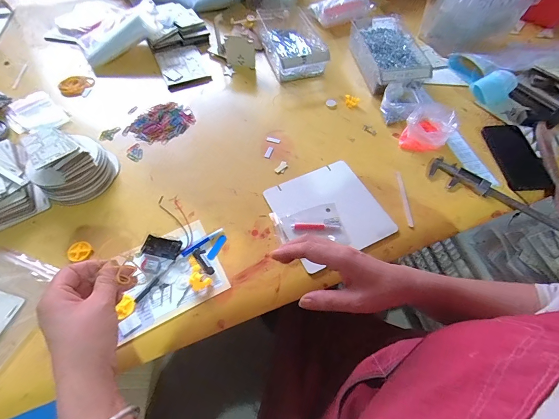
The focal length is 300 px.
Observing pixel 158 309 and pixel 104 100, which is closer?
pixel 158 309

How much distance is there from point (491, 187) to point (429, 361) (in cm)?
41.2

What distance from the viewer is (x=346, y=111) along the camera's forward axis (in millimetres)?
680

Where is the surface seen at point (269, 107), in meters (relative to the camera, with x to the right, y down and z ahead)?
(-0.025, -0.243, 0.709)

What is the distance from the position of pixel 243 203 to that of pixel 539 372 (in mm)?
437

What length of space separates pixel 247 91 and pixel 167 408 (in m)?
1.011

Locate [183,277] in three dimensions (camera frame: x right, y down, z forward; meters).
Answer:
(-0.150, 0.107, 0.465)

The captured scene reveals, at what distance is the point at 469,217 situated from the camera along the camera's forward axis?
534 mm

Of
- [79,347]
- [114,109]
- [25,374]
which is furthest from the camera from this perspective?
[114,109]

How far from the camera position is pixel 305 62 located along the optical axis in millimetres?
690

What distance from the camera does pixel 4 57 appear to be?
0.804 metres

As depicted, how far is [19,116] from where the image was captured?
2.171 ft

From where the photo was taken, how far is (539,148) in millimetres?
622

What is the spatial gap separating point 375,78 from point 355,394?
2.061ft

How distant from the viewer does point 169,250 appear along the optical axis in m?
0.488

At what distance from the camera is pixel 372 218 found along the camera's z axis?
526mm

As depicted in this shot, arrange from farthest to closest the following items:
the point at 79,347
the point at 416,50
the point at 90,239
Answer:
the point at 416,50, the point at 90,239, the point at 79,347

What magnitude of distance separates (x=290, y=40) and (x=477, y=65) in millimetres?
474

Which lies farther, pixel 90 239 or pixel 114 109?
pixel 114 109

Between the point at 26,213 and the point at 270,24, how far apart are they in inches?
30.31

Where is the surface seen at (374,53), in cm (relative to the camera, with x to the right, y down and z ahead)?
(24.1, -39.6, 75.5)

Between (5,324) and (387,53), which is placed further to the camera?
(387,53)

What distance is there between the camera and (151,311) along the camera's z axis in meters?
0.441
